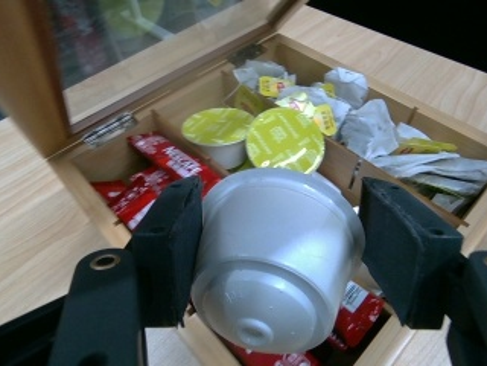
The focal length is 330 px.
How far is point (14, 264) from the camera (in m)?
0.256
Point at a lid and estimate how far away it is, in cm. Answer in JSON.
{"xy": [215, 127], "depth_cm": 23.3}
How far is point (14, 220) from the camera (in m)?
0.280
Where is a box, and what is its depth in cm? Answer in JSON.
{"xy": [172, 80], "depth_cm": 25.6}
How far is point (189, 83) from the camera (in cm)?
26.8
